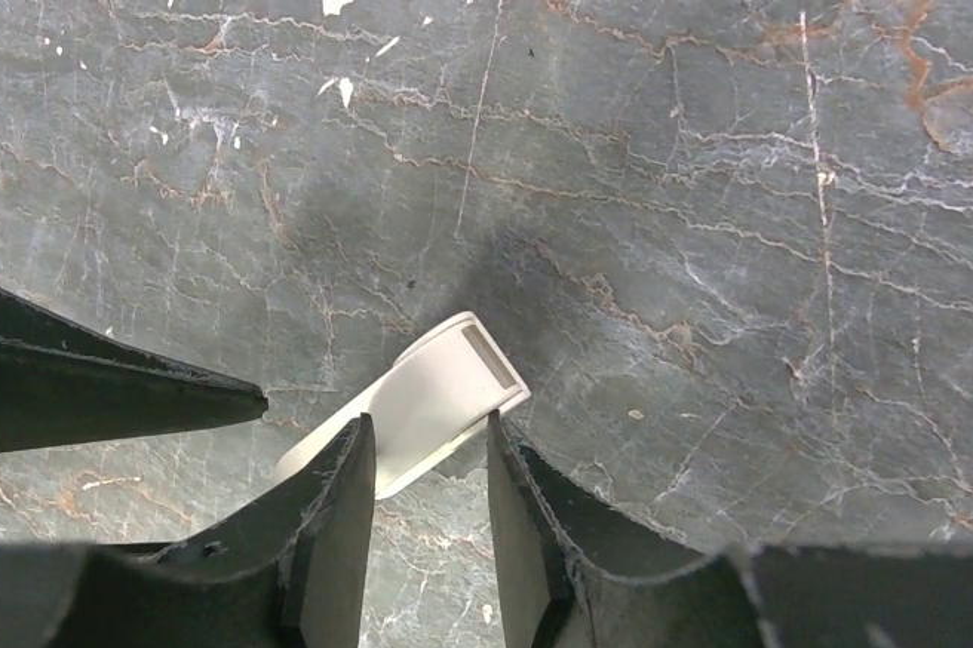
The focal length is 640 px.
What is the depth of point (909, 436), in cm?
14.0
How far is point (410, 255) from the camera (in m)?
0.184
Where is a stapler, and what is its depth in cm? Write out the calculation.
Pixel: (435, 393)
Opposite edges: (369, 387), (429, 470)
Apparent size = √((429 − 369)² + (470 − 387)²) = 102 px
Real size ≈ 2.5 cm
Depth = focal length × real size ÷ apparent size = 640 × 2.5 ÷ 102 = 15.7 cm
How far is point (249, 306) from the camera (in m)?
0.209
